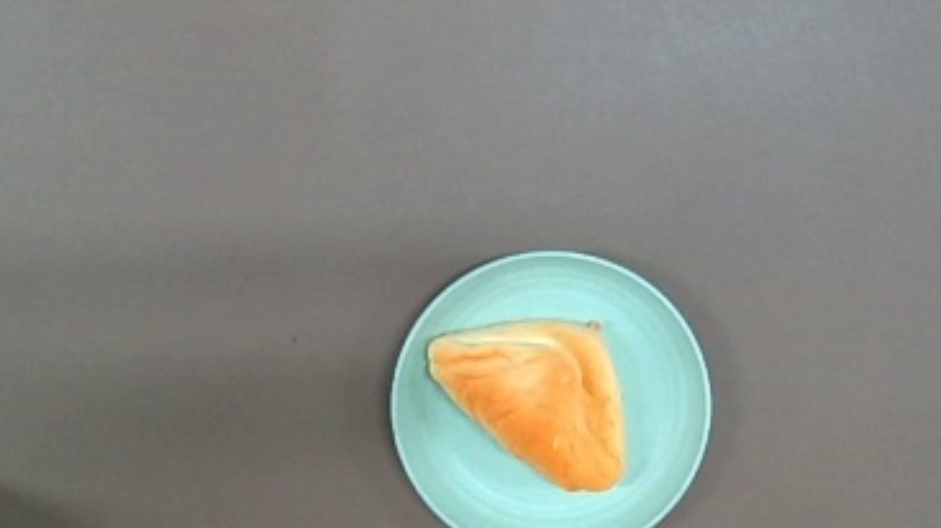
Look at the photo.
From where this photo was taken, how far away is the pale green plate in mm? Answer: 641mm
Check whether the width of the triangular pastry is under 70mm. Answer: No
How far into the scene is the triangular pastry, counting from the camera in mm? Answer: 611mm
